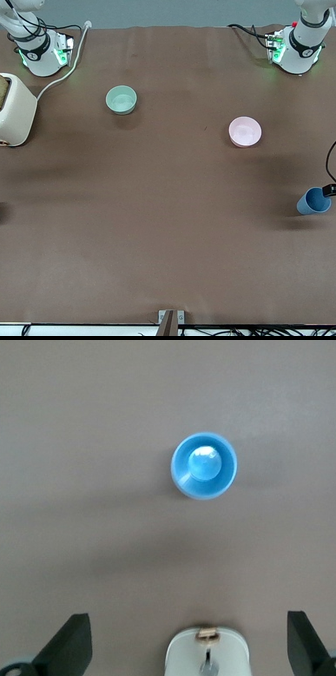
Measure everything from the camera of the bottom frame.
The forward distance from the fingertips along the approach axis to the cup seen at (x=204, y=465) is 370 millimeters.
